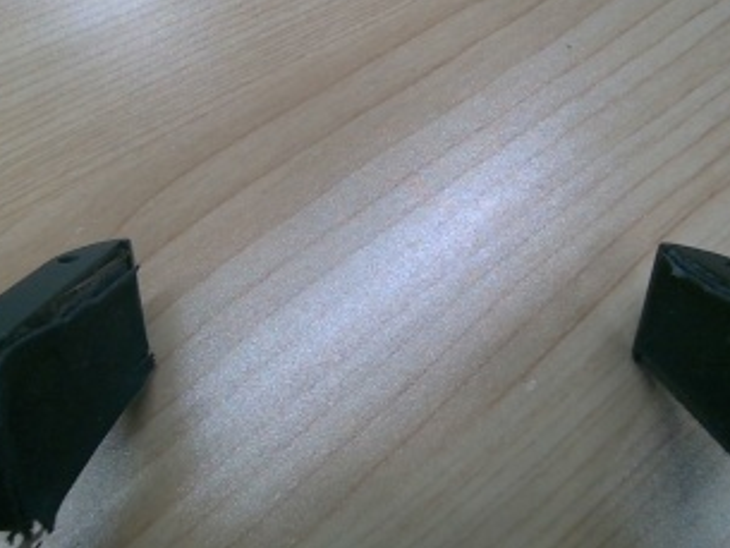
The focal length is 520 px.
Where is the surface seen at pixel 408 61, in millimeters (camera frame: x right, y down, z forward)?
(10, -52, 127)

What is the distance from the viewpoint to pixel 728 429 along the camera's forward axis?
0.235ft

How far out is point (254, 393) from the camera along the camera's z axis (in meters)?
0.10

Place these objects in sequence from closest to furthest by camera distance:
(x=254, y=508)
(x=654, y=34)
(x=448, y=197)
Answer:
(x=254, y=508)
(x=448, y=197)
(x=654, y=34)

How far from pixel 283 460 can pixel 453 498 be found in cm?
3.0

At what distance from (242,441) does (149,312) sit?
0.03 meters

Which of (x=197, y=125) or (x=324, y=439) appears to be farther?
(x=197, y=125)

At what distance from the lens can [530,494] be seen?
9.0 centimetres

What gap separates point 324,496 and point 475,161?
7.6 cm

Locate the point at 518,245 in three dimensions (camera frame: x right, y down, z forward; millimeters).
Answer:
(32, -6, 109)

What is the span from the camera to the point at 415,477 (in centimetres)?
9.1

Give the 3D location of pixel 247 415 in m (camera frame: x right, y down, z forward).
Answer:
(-0.021, 0.026, 0.094)

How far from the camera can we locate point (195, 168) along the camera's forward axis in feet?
0.37

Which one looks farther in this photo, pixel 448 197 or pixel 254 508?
pixel 448 197

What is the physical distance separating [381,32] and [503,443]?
10.1 cm

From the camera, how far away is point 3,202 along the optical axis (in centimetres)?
10.8

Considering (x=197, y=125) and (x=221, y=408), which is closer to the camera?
(x=221, y=408)

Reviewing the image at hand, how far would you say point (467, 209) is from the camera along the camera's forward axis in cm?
11.1

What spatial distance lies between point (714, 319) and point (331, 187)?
0.07 m

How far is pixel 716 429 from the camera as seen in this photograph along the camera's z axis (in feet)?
0.24

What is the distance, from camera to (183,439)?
0.300 feet

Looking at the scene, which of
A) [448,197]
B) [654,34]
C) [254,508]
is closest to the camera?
[254,508]

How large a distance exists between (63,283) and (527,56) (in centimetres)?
11.5
